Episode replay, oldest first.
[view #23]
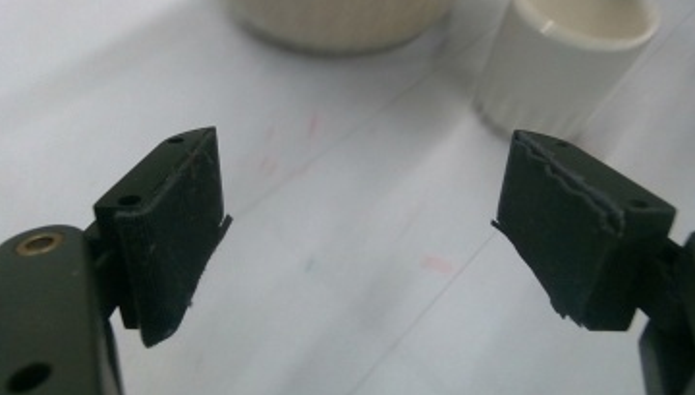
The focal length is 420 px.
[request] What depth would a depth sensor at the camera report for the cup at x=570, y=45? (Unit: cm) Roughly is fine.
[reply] 18
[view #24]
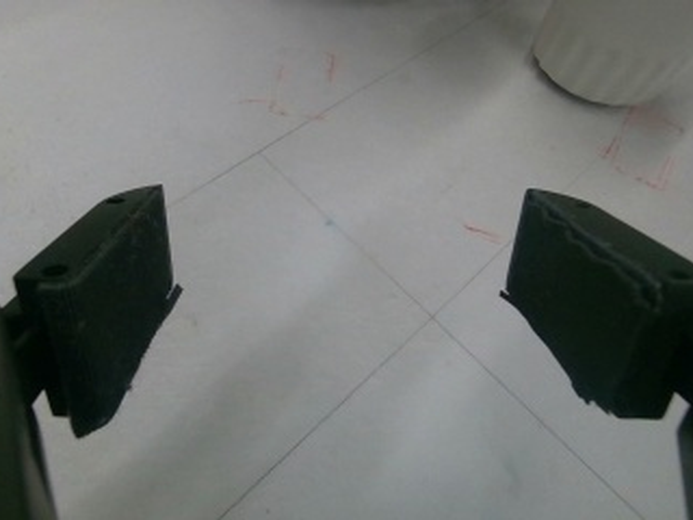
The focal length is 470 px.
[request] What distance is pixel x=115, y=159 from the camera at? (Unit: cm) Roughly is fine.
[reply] 18
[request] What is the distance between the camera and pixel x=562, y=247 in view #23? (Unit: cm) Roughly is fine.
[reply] 8
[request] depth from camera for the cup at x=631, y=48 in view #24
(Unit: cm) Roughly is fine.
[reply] 19
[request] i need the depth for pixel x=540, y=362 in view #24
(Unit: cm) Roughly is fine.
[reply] 16
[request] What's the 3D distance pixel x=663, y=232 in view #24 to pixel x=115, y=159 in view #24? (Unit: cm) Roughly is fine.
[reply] 22
